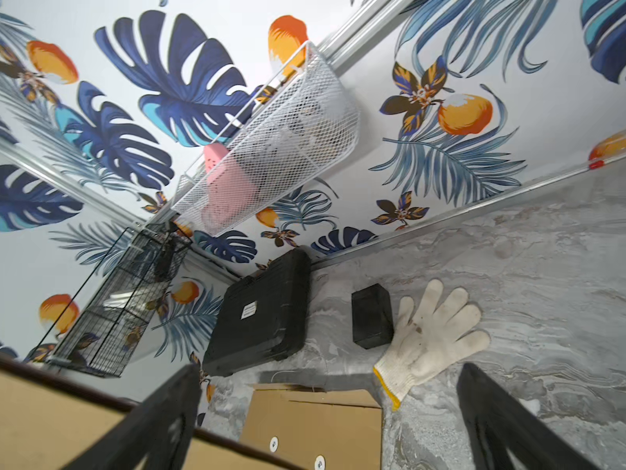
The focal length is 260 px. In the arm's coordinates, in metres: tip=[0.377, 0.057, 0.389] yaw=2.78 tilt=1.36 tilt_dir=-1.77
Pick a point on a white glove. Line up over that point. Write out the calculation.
White glove: at (430, 329)
Going straight down, the gripper lands: below the picture
Error right in the picture ≈ -0.072 m
Error up in the picture ≈ 0.202 m
Picture right, in the arm's axes = (cos(yaw), sin(yaw)) = (cos(2.78), sin(2.78)) = (-0.935, 0.354)
Picture up, in the arm's axes = (-sin(yaw), cos(yaw)) = (-0.354, -0.935)
Move = error right × picture right + error up × picture up = -0.072 × (-0.935, 0.354) + 0.202 × (-0.354, -0.935) = (-0.004, -0.214) m
Goal = tip + move = (0.377, 0.057) + (-0.004, -0.214) = (0.373, -0.157) m
Length of the move = √((-0.004)² + (-0.214)²) = 0.214 m
Lined up before the move (within 0.02 m)? 0.214 ≥ 0.02, so no
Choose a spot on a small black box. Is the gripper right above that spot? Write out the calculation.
Small black box: at (371, 315)
Going straight down, the gripper lands: below the picture
Error right in the picture ≈ -0.166 m
Error up in the picture ≈ 0.244 m
Picture right, in the arm's axes = (cos(yaw), sin(yaw)) = (cos(2.78), sin(2.78)) = (-0.935, 0.354)
Picture up, in the arm's axes = (-sin(yaw), cos(yaw)) = (-0.354, -0.935)
Move = error right × picture right + error up × picture up = -0.166 × (-0.935, 0.354) + 0.244 × (-0.354, -0.935) = (0.069, -0.287) m
Goal = tip + move = (0.377, 0.057) + (0.069, -0.287) = (0.446, -0.230) m
Length of the move = √(0.069² + (-0.287)²) = 0.295 m
Lined up (within 0.02 m)? 0.295 ≥ 0.02, so no
